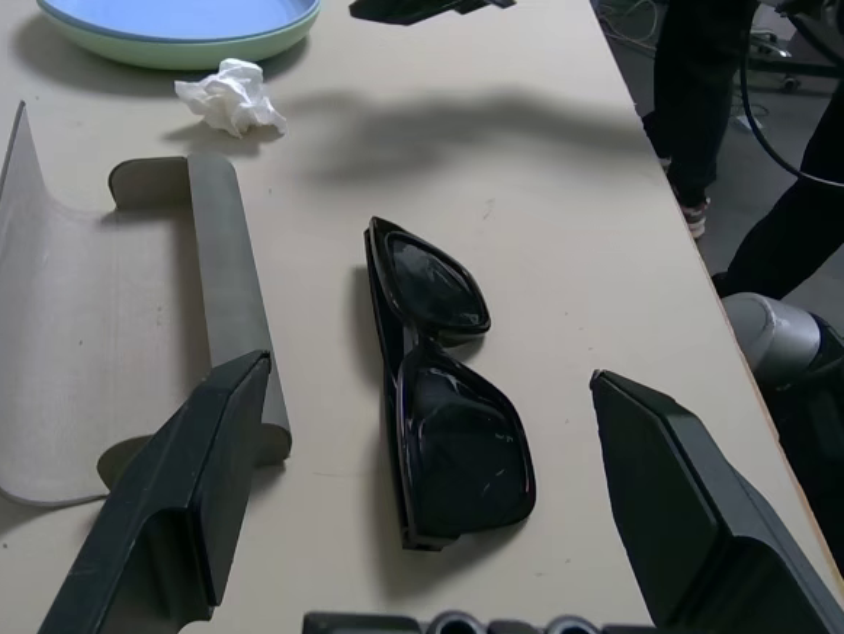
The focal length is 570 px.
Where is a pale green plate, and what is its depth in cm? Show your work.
Location: (132, 48)
Edge pixels: (64, 35), (305, 35)
Size in the image = 305 - 64 = 241 px
Actual size ~ 15.3 cm
Distance = focal length * actual size / size in the image = 570 * 15.3 / 241 = 36.2 cm
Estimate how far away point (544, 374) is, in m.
0.231
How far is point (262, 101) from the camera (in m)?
0.327
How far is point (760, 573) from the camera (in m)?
0.076
